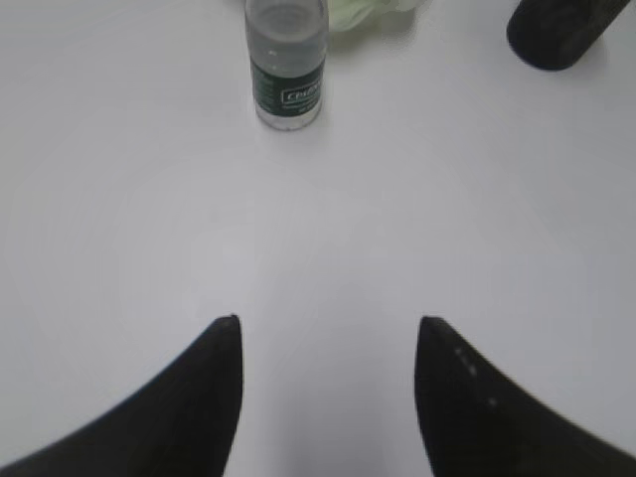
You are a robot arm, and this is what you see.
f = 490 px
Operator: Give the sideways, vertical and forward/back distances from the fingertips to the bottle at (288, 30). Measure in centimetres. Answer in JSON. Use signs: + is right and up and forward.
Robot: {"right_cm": -2.4, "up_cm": 7.7, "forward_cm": 25.3}
